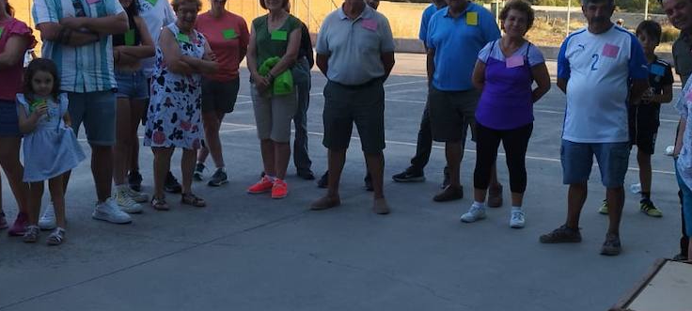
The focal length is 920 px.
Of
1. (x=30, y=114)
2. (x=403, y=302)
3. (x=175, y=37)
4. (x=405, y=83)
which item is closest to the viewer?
(x=403, y=302)

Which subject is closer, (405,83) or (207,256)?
(207,256)

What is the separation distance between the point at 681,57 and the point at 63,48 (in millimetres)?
4337

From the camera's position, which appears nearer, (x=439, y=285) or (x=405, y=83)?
(x=439, y=285)

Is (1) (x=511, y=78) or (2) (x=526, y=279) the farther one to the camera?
(1) (x=511, y=78)

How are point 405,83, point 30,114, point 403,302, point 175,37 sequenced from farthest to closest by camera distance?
point 405,83 → point 175,37 → point 30,114 → point 403,302

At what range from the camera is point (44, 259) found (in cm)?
571

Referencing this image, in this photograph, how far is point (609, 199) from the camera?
19.7 feet

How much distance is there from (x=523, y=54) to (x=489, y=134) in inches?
25.1

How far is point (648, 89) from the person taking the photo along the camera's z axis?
22.2 ft

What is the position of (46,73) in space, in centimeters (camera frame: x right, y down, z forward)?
(-191, -52, 598)

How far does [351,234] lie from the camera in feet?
21.1

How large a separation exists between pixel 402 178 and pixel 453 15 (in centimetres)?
171

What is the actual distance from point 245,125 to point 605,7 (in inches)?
263

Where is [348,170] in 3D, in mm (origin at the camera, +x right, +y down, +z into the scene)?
(26, 145, 8797)

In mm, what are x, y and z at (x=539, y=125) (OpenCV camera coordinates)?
(2631, -410, 12387)

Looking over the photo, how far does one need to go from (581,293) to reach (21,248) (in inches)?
138

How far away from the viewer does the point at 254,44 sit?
7.69 meters

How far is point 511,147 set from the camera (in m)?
6.65

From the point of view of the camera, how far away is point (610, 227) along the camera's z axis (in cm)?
606

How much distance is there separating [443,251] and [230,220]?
1.69 meters

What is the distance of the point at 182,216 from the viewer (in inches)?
272

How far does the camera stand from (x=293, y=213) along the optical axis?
277 inches
